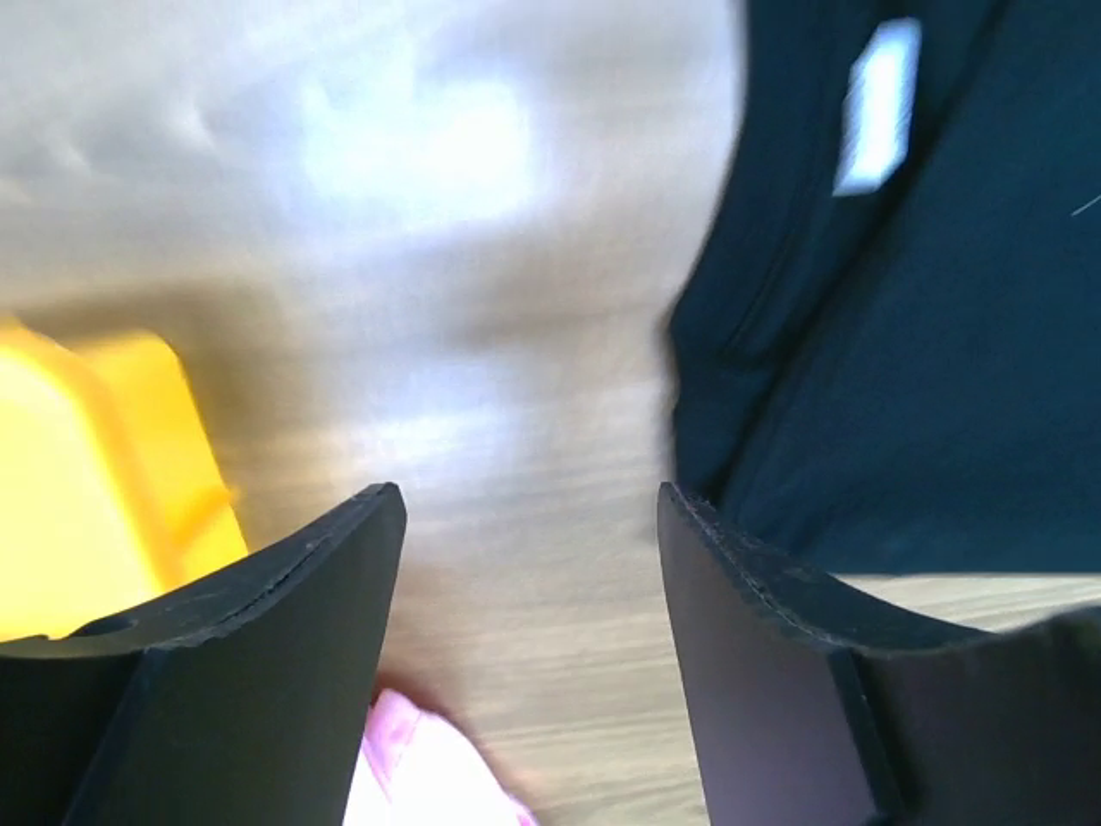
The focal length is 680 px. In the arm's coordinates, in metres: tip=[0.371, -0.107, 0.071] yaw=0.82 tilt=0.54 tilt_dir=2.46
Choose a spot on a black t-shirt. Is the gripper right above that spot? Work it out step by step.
Black t-shirt: at (912, 329)
Going straight down, the gripper lands at: (545, 405)
Gap right in the picture ≈ 0.106 m
Gap up in the picture ≈ 0.025 m
Picture right, in the arm's axes = (cos(yaw), sin(yaw)) = (cos(0.82), sin(0.82)) = (0.682, 0.731)
Picture up, in the arm's axes = (-sin(yaw), cos(yaw)) = (-0.731, 0.682)
Move = gap right × picture right + gap up × picture up = 0.106 × (0.682, 0.731) + 0.025 × (-0.731, 0.682) = (0.054, 0.095) m
New position = tip + move = (0.371, -0.107) + (0.054, 0.095) = (0.425, -0.012) m
Length of the move = √(0.054² + 0.095²) = 0.109 m
Lined up (within 0.02 m)? 0.109 ≥ 0.02, so no
